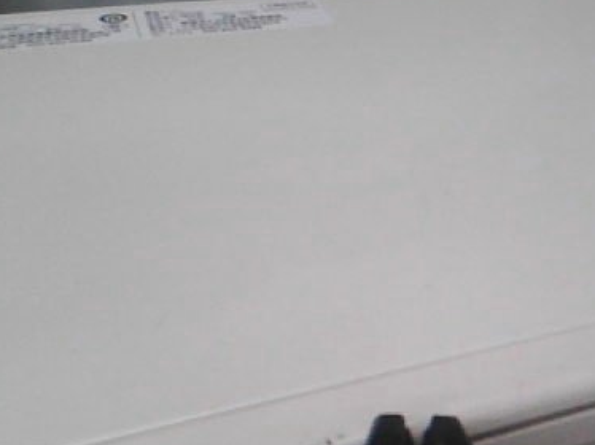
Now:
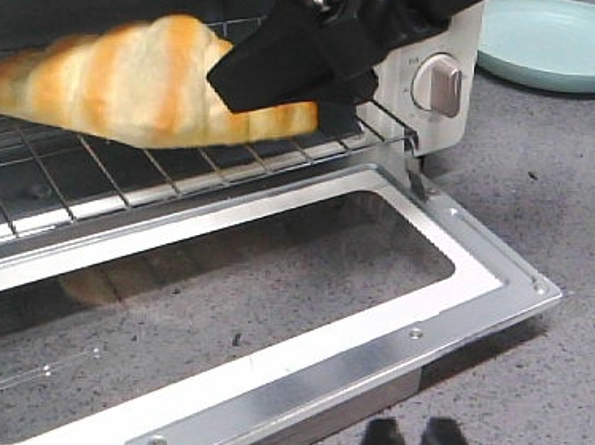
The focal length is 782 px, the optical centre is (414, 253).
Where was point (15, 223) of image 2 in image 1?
out of view
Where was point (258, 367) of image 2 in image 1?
out of view
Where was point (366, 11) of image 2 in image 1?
moved
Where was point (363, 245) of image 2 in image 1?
out of view
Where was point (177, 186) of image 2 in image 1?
out of view
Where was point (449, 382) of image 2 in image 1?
out of view
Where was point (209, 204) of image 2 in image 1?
out of view
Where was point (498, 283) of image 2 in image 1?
out of view
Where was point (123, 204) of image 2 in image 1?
out of view
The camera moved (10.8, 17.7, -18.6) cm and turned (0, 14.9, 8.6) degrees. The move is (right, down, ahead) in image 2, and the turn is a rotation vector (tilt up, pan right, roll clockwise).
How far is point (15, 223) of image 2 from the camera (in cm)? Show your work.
Same point in image 1: out of view, so can't triangulate
Depth by eye ≈ 38.8 cm
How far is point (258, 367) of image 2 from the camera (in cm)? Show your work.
Same point in image 1: out of view, so can't triangulate
Depth by eye ≈ 33.3 cm
